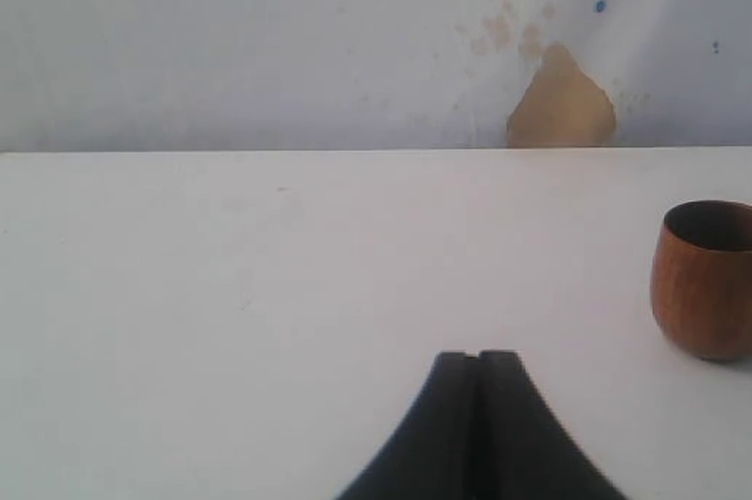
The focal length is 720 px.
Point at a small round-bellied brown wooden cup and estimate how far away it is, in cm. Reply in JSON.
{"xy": [719, 265], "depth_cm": 37.8}
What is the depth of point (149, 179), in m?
0.673
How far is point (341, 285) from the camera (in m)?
0.502
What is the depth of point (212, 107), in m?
0.732
